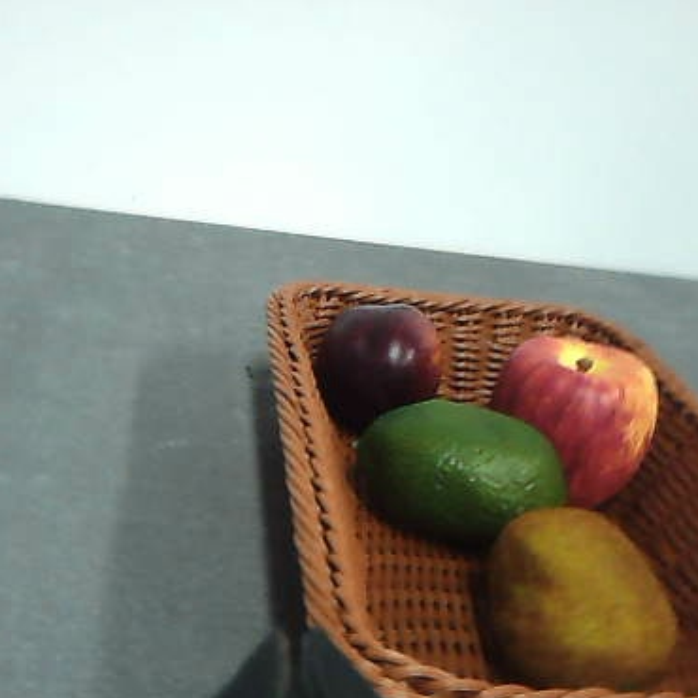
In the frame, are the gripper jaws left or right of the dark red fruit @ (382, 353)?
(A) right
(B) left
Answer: (B)
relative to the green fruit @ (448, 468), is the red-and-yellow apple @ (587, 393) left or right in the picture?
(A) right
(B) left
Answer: (A)
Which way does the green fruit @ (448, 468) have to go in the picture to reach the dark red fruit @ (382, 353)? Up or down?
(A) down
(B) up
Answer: (B)
